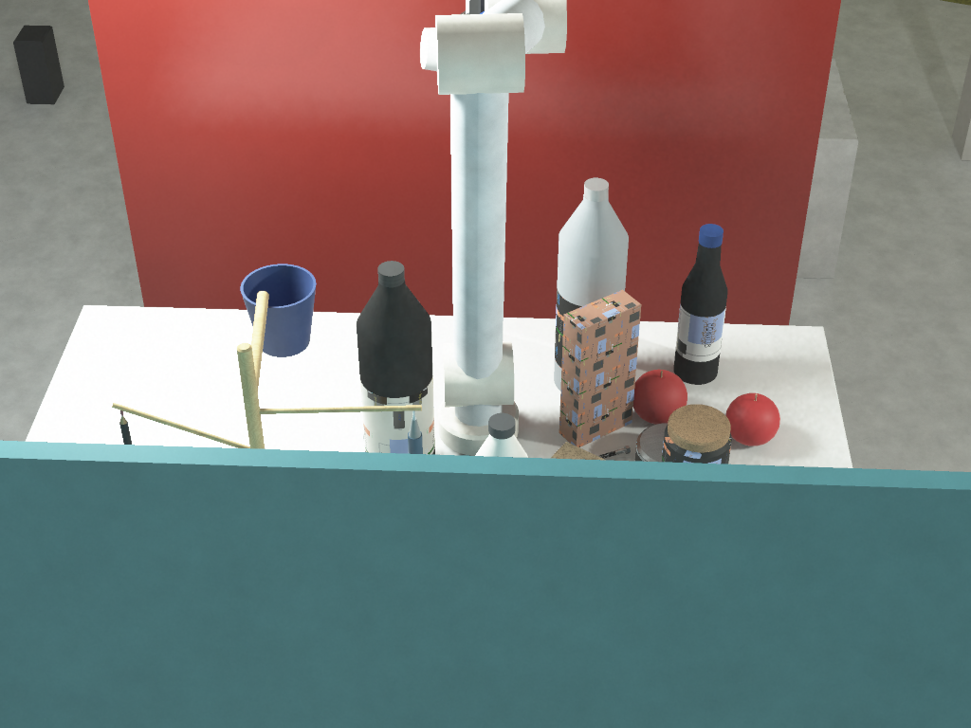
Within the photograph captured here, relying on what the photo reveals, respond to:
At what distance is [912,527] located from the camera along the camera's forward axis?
1.16 meters

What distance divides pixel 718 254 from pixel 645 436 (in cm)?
25.1

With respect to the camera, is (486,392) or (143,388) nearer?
(486,392)

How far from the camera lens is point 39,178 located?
157.56 inches

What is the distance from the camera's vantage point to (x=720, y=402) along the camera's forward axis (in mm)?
1980

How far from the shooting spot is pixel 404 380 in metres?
1.73

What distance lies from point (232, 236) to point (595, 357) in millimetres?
825

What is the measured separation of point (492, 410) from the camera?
188.2cm

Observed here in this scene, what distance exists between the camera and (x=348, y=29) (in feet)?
7.12

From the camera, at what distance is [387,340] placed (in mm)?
1699

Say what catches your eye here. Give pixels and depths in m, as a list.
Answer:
- box (598, 368): 1.844 m
- bottle (702, 312): 1.931 m

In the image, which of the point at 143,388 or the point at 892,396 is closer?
the point at 143,388

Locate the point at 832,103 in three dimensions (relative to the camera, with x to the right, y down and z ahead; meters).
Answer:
(0.823, -0.618, 3.521)

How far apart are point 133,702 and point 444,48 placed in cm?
69.1

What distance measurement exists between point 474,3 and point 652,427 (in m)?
0.57

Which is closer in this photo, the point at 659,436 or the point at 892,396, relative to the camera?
the point at 659,436

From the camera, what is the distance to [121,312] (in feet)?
7.01

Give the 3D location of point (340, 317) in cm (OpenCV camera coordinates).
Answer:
(-20.7, -6.7, 212.7)
